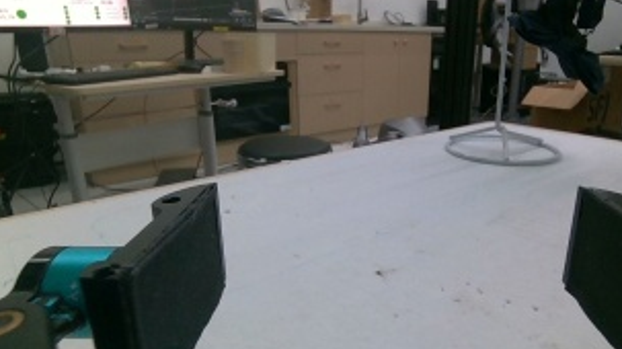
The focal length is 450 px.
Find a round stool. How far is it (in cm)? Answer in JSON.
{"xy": [284, 148], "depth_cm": 148.2}
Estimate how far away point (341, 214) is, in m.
0.361
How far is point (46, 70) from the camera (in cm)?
151.8
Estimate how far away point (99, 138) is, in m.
1.723
